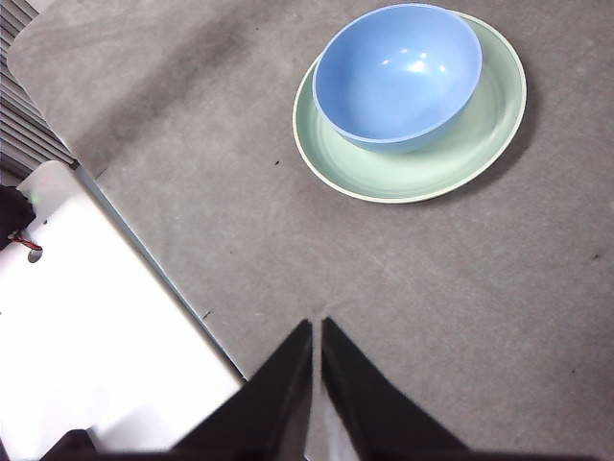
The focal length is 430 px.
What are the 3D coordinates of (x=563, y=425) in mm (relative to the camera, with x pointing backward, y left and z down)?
(-283, -163, 129)

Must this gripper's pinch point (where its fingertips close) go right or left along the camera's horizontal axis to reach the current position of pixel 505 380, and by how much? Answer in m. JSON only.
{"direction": "right", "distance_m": 0.131}

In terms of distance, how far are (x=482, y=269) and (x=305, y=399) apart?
0.871 feet

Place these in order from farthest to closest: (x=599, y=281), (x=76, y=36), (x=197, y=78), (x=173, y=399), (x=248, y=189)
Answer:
(x=76, y=36) → (x=197, y=78) → (x=248, y=189) → (x=173, y=399) → (x=599, y=281)

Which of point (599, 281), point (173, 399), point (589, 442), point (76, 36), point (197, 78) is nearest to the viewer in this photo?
point (589, 442)

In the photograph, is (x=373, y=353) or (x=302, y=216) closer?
(x=373, y=353)

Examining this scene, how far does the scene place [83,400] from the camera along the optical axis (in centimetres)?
38.6

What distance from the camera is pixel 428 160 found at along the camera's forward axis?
1.222 feet

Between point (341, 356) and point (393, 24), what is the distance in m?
0.36

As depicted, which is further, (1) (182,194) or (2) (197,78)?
(2) (197,78)

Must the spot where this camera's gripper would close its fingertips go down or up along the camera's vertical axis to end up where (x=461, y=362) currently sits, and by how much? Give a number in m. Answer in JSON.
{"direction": "down", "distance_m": 0.067}

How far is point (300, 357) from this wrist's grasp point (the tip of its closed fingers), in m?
0.03

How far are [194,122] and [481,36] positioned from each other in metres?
0.30

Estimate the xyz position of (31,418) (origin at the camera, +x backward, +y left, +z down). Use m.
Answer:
(-0.395, 0.259, 0.173)

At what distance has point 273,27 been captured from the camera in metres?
0.49

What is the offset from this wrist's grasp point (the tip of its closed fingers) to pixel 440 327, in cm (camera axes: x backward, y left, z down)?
(-20.2, -9.4, 4.5)

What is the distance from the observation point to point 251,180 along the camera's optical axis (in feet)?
1.39

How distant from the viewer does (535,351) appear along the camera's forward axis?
0.30 meters

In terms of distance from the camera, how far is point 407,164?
0.38 meters

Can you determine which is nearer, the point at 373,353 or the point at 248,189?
the point at 373,353

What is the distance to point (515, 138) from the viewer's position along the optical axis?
363 mm

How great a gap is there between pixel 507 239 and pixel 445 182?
0.07 m

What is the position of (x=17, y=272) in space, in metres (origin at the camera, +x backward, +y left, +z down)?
(-0.463, 0.316, 0.046)

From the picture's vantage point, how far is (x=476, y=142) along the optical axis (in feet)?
1.19

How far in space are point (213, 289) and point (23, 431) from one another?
0.712 feet

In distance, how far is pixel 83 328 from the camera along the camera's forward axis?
1.354 ft

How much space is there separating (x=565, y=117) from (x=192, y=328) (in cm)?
36.2
